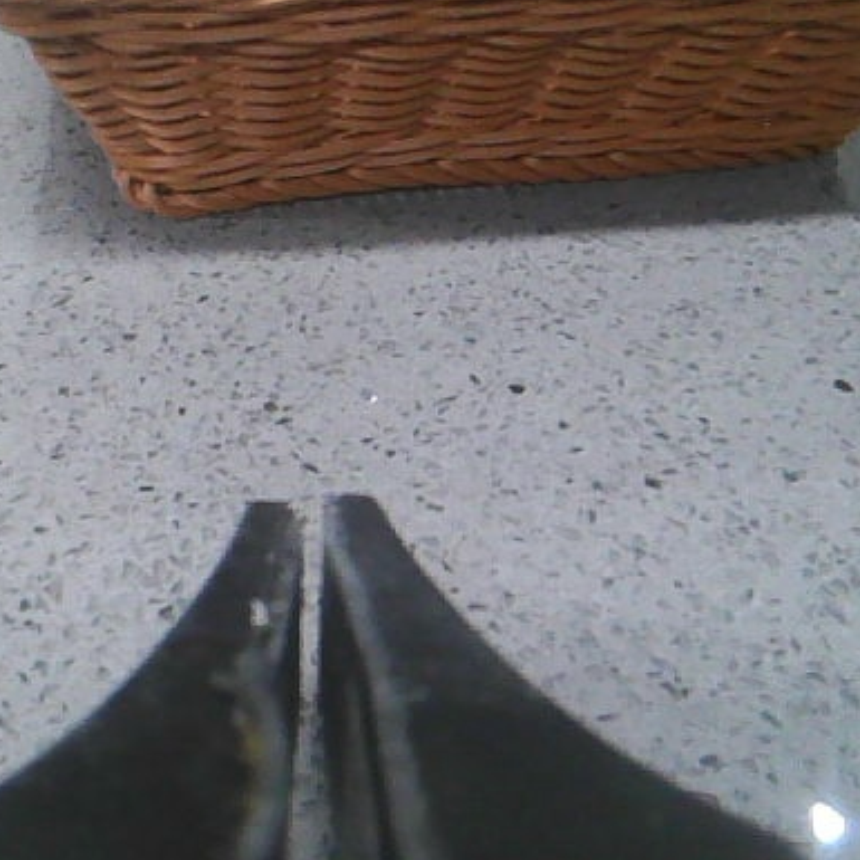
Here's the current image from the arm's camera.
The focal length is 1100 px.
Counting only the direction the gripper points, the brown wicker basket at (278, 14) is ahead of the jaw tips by 10.3 centimetres.
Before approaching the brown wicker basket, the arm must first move 0.3 centimetres to the left and 5.4 centimetres up.
